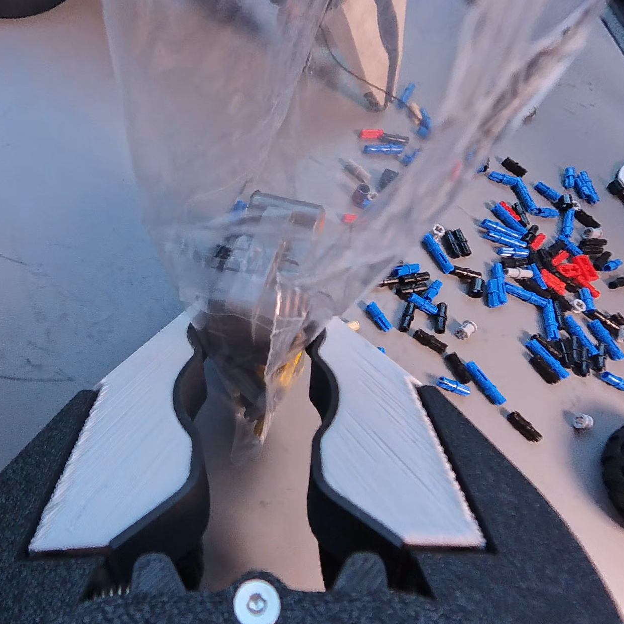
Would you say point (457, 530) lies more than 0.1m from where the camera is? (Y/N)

N.

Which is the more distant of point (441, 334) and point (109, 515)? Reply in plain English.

Measured from the camera, the farther of point (441, 334) and point (109, 515) is point (441, 334).

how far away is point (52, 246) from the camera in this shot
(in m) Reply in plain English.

Point (52, 246) lies at roughly 0.167m from the camera.

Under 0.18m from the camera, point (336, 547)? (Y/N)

Y.

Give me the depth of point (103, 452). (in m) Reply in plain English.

The depth at point (103, 452) is 0.071m.

